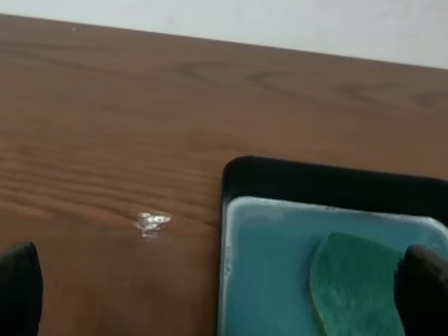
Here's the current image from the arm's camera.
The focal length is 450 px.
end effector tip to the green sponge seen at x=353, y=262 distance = 20.2 cm
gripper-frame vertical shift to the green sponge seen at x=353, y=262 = down by 13.0 cm
